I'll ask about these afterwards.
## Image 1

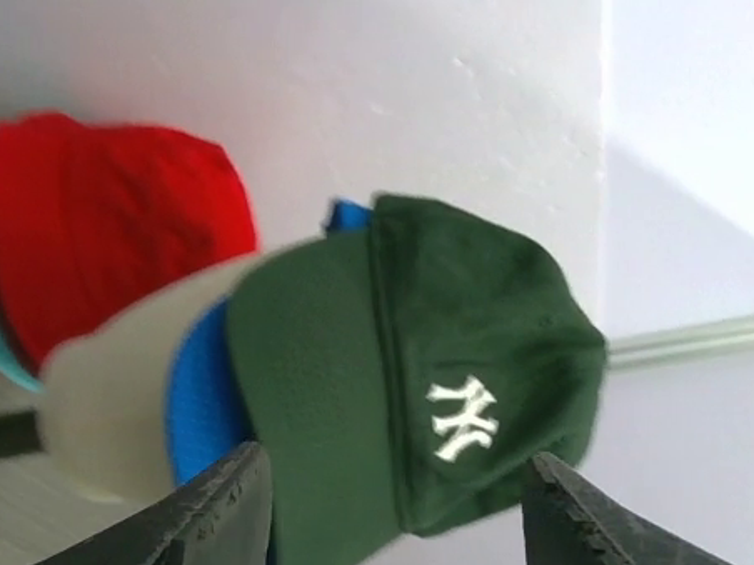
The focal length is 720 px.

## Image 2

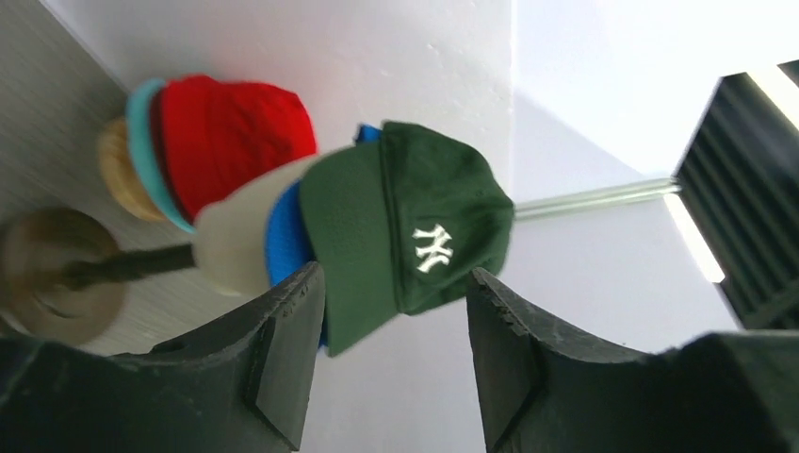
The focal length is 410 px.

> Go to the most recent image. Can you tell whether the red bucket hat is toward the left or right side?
left
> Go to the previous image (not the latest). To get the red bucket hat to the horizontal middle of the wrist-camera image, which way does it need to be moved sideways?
right
